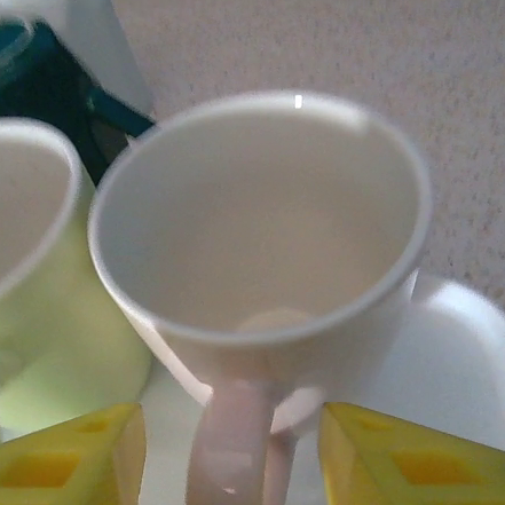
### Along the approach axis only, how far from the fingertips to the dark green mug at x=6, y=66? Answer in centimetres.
~10.8 centimetres

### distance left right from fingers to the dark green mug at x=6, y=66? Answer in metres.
left 0.082 metres

